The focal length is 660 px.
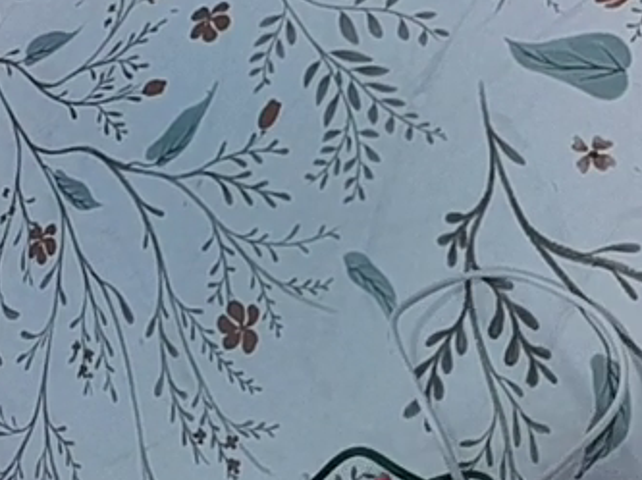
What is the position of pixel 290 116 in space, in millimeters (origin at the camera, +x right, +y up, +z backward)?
(-9, 36, -188)

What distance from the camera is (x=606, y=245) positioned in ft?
0.470

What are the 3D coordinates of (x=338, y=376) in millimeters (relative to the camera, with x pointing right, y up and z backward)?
(4, -34, -161)

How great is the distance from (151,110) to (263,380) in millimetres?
99

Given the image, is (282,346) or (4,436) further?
(4,436)

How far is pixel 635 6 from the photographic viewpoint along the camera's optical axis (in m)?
0.154

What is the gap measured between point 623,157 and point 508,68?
0.039 m

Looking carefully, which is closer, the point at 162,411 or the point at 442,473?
the point at 442,473

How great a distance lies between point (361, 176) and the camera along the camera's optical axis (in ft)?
0.570

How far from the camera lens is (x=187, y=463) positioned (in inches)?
6.74

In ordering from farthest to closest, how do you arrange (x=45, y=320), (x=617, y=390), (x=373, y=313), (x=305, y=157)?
(x=45, y=320)
(x=305, y=157)
(x=373, y=313)
(x=617, y=390)

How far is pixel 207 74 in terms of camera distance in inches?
8.12

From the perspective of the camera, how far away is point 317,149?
0.182 meters

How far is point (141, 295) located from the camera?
192mm

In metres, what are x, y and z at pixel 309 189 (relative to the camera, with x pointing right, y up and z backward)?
(-0.003, 0.014, -0.179)

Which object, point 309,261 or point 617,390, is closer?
point 617,390

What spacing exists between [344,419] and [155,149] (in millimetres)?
105

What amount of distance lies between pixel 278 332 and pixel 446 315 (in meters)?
0.045

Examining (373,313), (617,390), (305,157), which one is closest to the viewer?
(617,390)

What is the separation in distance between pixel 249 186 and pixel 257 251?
0.79 inches

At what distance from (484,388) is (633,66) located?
0.089m

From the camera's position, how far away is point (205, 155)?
197 millimetres

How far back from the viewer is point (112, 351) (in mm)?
191
